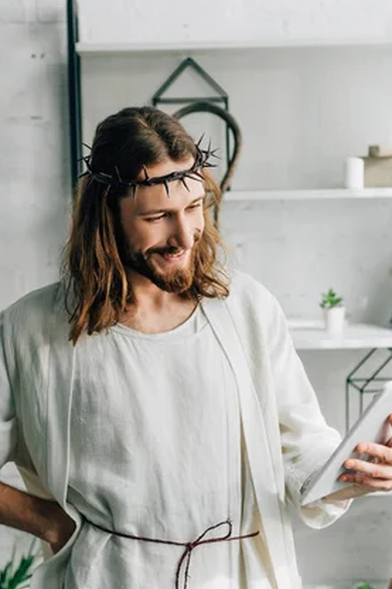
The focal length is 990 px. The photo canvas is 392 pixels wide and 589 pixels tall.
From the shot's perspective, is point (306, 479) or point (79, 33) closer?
point (306, 479)

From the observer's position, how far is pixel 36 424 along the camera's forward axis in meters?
1.35

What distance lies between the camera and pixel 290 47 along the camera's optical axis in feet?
7.12

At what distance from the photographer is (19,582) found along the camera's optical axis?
2092mm

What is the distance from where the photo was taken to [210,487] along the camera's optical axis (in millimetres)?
1321

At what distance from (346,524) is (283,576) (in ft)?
3.74

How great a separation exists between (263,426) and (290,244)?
1074 mm

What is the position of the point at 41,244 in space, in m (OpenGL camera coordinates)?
(-0.36, 0.12, -2.33)

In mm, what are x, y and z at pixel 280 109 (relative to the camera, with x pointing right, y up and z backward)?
(198, 431, -2321)

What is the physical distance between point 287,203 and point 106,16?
1.98 feet

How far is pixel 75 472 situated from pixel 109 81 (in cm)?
120

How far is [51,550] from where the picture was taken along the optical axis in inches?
56.0

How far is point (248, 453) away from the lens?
134cm

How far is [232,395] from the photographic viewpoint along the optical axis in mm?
1354

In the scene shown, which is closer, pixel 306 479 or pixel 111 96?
pixel 306 479

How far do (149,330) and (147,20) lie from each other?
3.72 feet

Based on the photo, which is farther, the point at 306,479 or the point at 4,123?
the point at 4,123

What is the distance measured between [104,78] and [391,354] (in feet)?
3.10

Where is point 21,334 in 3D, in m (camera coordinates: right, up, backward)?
(-0.24, -0.06, -1.37)

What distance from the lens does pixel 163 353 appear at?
1.35 metres

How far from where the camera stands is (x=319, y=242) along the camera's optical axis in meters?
2.38
